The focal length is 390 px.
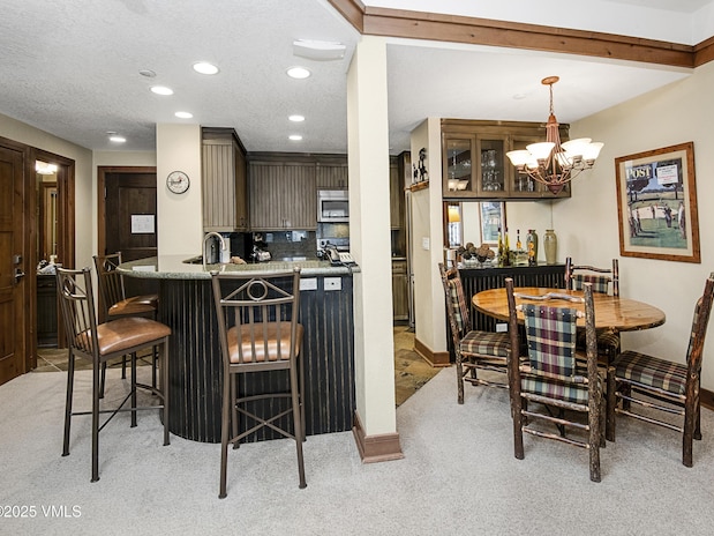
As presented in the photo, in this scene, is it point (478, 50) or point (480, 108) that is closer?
point (478, 50)

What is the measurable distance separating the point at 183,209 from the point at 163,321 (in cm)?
169

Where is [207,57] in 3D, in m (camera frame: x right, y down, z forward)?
(-0.95, -1.33, 2.48)

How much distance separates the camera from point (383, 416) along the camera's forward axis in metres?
2.24

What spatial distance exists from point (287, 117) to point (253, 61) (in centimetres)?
121

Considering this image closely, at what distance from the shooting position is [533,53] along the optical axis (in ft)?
8.17

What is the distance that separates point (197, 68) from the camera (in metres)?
2.64

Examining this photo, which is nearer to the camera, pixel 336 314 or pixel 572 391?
pixel 572 391

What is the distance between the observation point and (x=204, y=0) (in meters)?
1.92

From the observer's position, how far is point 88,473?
214 centimetres

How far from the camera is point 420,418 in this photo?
270 cm

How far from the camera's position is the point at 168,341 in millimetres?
2460

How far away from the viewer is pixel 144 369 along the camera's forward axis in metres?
3.85

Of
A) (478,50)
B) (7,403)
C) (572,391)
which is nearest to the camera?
(572,391)

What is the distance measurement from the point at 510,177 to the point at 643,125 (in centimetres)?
115

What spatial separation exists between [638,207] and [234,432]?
366 cm

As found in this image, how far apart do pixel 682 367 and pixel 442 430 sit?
4.68 ft

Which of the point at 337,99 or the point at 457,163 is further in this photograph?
the point at 457,163

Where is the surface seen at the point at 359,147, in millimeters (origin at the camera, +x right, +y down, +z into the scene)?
(14, -670, 2176)

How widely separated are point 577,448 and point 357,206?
6.29 feet

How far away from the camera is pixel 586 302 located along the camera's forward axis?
6.16 feet

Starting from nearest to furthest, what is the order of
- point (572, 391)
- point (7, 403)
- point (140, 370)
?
point (572, 391) < point (7, 403) < point (140, 370)

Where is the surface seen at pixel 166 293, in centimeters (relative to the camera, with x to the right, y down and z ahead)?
(-123, 17, 254)
